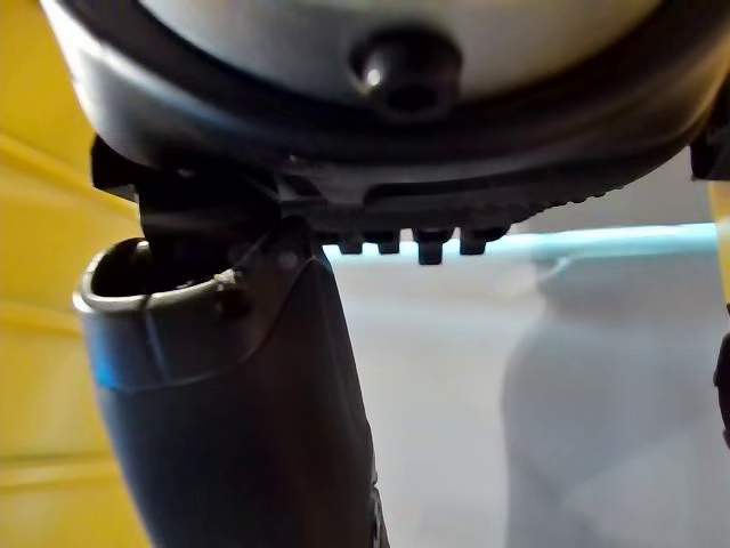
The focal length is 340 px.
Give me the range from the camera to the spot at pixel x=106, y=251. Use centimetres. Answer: 6.7cm.
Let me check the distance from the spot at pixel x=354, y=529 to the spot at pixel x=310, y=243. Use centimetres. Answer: 7.0cm.
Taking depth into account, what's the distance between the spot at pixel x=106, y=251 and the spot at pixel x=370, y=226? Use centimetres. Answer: 5.4cm.
